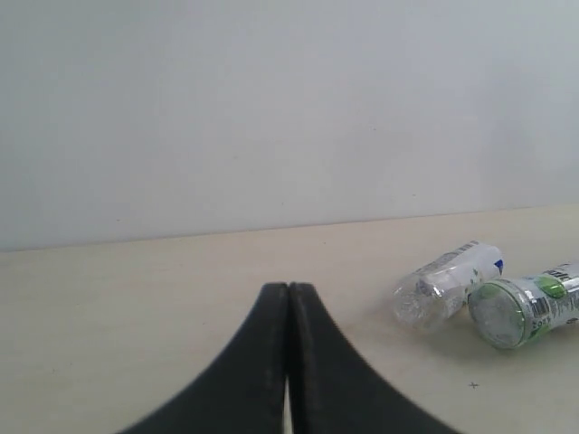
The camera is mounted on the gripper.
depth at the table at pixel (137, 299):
46.6 cm
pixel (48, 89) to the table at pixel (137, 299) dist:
25.9 cm
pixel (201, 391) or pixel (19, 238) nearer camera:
Pixel (201, 391)
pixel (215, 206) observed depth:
61.1 cm
